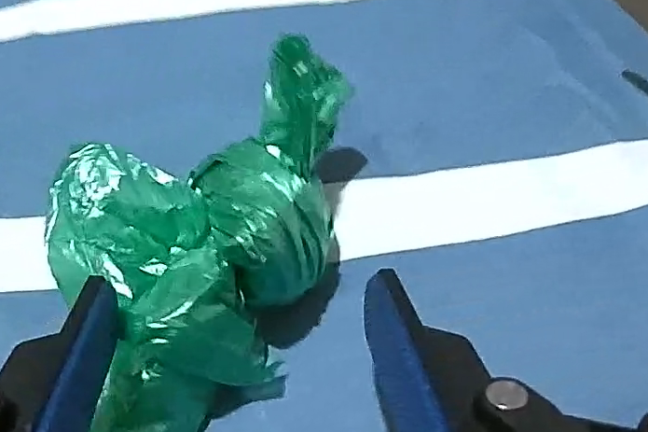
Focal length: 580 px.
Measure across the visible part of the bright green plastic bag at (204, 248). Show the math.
True size ≈ 6.8 cm
Opposite edges: (47, 226), (326, 265)
Size in pixels = √((326 − 47)² + (265 − 226)²) = 282 px
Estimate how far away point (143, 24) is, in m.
0.250
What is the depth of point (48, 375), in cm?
8.1
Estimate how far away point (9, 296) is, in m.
0.158
